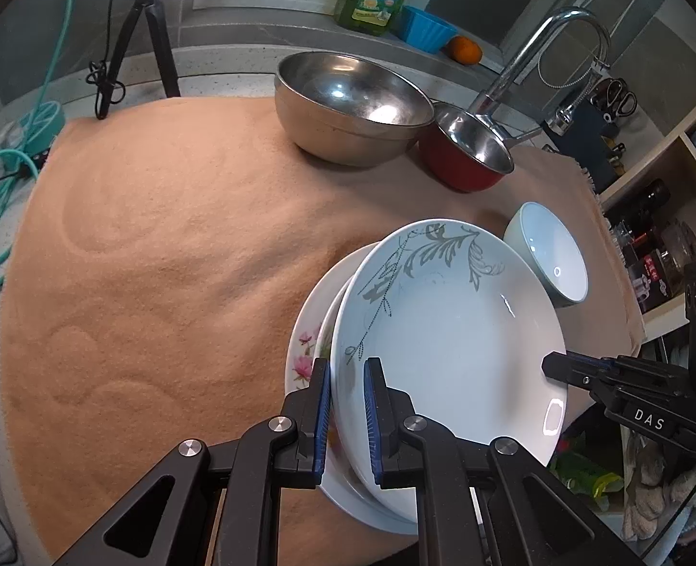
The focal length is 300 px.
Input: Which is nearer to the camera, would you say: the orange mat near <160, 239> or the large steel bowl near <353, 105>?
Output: It's the orange mat.
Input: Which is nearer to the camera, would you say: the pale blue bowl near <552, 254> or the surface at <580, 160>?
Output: It's the pale blue bowl near <552, 254>.
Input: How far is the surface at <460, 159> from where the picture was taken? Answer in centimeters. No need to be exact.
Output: About 24 cm from the camera.
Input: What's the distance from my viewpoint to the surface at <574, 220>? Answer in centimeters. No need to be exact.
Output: Somewhere near 40 cm.
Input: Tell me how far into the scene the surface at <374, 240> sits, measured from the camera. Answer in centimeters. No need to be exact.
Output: 23 cm, roughly.
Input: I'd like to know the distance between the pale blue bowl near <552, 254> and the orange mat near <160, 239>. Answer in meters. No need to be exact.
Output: 0.36 m
